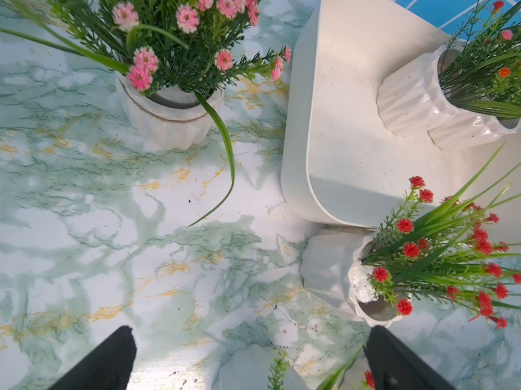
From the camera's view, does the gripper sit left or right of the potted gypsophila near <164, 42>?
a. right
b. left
a.
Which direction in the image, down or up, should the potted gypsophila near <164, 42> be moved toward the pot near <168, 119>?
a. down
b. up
a.
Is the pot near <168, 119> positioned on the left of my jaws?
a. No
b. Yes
b.
